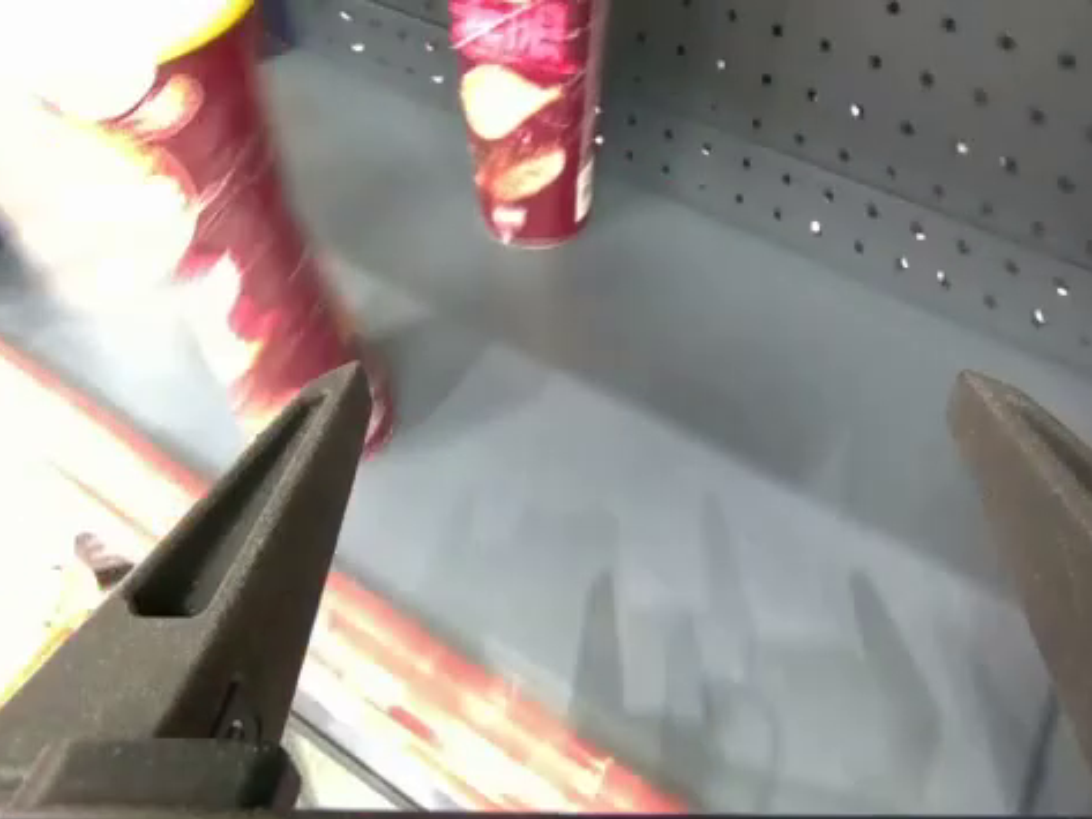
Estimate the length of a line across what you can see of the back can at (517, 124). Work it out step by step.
Real size ≈ 6.8 cm
Endpoints: (467, 124), (596, 124)
Size in the image = 596 - 467 = 129 px
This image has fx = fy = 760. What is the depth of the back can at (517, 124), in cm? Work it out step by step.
Distance = focal length × real size / size in the image = 760 × 6.8 / 129 = 40.1 cm
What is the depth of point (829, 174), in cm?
40.2
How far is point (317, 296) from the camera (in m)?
0.308
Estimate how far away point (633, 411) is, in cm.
39.8
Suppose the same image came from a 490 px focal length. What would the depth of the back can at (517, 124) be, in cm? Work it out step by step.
Distance = focal length × real size / size in the image = 490 × 6.8 / 129 = 25.8 cm
